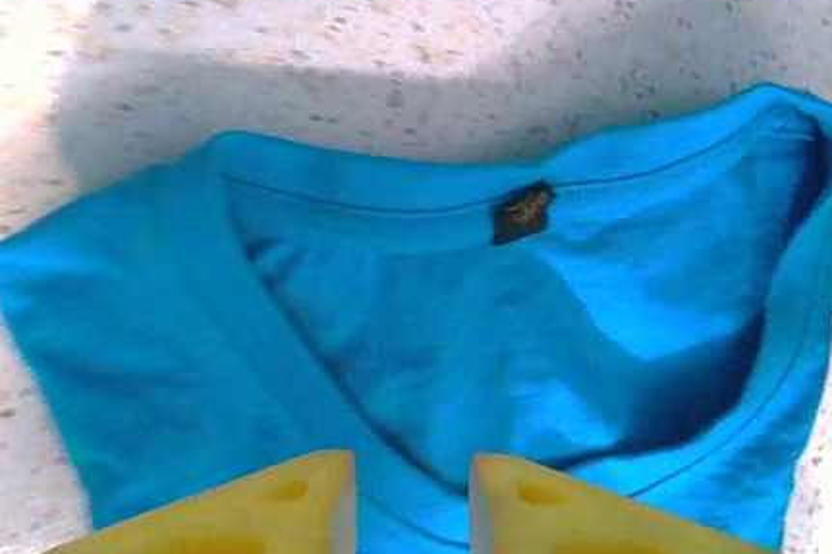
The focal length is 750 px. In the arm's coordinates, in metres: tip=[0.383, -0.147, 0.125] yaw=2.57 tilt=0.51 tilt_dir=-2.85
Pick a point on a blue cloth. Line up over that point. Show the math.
Blue cloth: pixel (257, 304)
Spot straight below the gripper: (286, 331)
Error right in the image ≈ -0.006 m
Error up in the image ≈ 0.008 m
Image right, in the arm's axes = (cos(yaw), sin(yaw)) = (cos(2.57), sin(2.57)) = (-0.841, 0.541)
Image up, in the arm's axes = (-sin(yaw), cos(yaw)) = (-0.541, -0.841)
Move = error right * image right + error up * image up = -0.006 * (-0.841, 0.541) + 0.008 * (-0.541, -0.841) = (0.001, -0.010) m
Goal = tip + move = (0.383, -0.147) + (0.001, -0.010) = (0.384, -0.157) m
Distance to move = sqrt(0.001^2 + (-0.010)^2) = 0.010 m
Lined up before moving (within 0.02 m)? 0.010 < 0.02, so yes
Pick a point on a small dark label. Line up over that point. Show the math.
Small dark label: pixel (524, 217)
Spot straight below the gripper: (286, 331)
Error right in the image ≈ 0.061 m
Error up in the image ≈ 0.025 m
Image right, in the arm's axes = (cos(yaw), sin(yaw)) = (cos(2.57), sin(2.57)) = (-0.841, 0.541)
Image up, in the arm's axes = (-sin(yaw), cos(yaw)) = (-0.541, -0.841)
Move = error right * image right + error up * image up = 0.061 * (-0.841, 0.541) + 0.025 * (-0.541, -0.841) = (-0.065, 0.012) m
Goal = tip + move = (0.383, -0.147) + (-0.065, 0.012) = (0.318, -0.135) m
Distance to move = sqrt((-0.065)^2 + 0.012^2) = 0.066 m
Lined up before moving (within 0.02 m)? 0.066 >= 0.02, so no
